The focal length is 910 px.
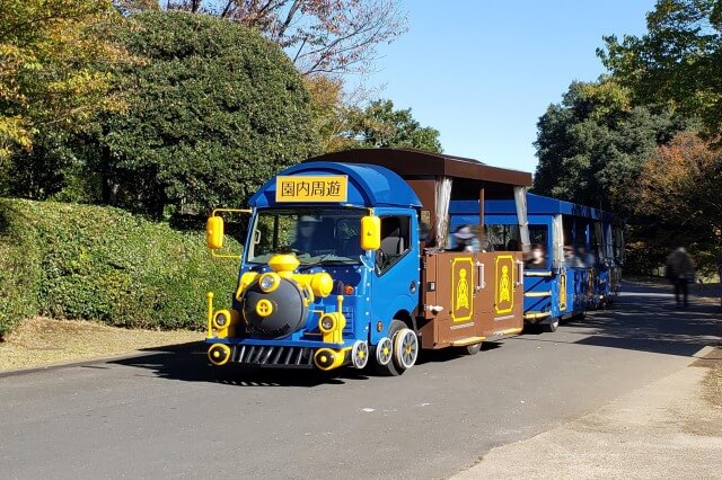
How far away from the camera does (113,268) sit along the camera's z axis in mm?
17844

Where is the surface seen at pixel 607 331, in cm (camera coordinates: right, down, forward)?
(542, 202, 2008)

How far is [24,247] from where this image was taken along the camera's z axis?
15695 mm

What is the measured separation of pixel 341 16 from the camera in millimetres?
28766

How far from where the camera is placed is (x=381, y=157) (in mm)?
13961

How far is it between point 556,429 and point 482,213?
6.76 m

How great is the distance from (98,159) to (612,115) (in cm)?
4021

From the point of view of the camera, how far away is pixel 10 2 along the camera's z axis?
12430 millimetres

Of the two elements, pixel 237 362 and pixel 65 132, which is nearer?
pixel 237 362

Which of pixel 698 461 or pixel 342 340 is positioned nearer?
pixel 698 461

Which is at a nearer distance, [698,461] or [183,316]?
[698,461]

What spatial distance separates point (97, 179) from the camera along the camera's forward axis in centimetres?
2297

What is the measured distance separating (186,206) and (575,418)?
13230 millimetres

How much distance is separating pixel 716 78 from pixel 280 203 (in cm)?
1223

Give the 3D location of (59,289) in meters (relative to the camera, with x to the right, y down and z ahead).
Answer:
(-5.80, 0.94, 17.55)

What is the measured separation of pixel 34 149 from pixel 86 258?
4.34 metres

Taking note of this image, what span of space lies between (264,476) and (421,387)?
4.96m

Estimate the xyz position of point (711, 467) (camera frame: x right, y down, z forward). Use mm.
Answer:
(2829, 1836, 7371)

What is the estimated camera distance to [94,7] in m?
13.7

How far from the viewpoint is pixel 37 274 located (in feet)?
53.4

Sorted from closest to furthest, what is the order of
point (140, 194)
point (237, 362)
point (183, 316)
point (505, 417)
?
point (505, 417) → point (237, 362) → point (183, 316) → point (140, 194)

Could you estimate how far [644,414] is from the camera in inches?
383

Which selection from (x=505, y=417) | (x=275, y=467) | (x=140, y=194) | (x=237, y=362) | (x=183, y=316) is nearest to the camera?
(x=275, y=467)
